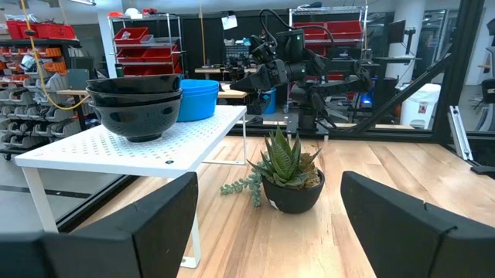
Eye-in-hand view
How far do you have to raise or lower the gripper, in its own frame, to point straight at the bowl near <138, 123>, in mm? Down: 27 mm
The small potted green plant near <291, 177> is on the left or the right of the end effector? Right
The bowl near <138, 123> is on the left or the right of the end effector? Left
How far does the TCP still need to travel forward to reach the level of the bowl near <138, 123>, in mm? About 197 mm
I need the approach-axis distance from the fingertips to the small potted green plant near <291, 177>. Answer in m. About 0.241 m
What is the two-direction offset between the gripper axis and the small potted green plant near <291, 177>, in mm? Right: 52 mm, down: 125 mm
